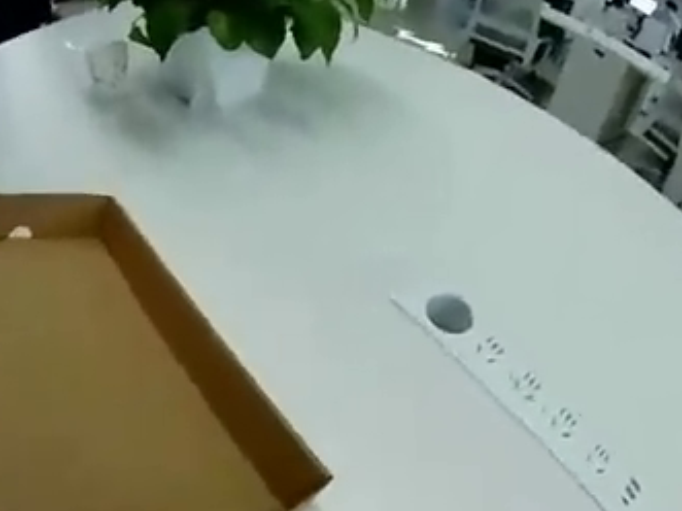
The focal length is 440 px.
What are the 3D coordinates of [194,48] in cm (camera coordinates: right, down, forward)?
(-18.1, -28.0, 50.7)

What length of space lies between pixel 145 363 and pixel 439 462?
0.675 ft

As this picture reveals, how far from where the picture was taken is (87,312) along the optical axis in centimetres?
26.6

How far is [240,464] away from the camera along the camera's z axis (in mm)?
230

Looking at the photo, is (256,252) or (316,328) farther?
(256,252)

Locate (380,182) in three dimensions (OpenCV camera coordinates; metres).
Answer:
(0.044, -0.082, 0.481)

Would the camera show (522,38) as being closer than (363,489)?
No

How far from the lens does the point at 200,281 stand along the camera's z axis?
0.344 metres

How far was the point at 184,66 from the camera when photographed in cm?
54.7

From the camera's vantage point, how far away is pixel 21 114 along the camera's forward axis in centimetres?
57.3

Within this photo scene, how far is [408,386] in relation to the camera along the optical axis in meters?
0.299

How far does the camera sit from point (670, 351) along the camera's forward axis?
0.366 m

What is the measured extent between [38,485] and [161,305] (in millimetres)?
157

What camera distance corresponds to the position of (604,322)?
1.239ft

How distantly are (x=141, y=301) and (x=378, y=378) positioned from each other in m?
0.184

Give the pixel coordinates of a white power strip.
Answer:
(530, 402)

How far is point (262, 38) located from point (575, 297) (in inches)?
17.71

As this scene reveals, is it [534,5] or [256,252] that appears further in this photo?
[534,5]
